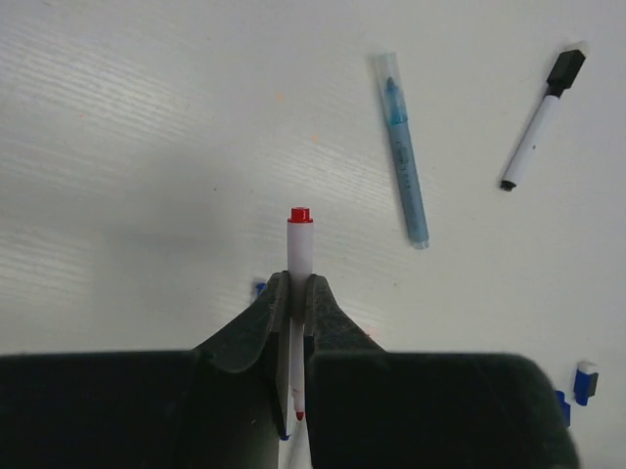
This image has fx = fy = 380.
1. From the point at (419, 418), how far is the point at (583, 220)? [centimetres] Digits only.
35
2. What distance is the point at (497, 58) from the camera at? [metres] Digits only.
0.25
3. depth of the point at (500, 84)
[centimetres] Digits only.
25
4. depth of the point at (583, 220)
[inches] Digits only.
12
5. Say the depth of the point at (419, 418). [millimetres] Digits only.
30
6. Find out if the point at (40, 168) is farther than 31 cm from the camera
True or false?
false
